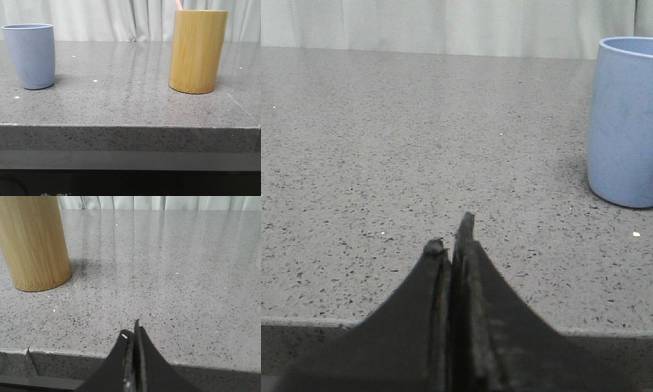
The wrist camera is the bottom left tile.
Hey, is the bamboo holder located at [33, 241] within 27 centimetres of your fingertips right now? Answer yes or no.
Yes
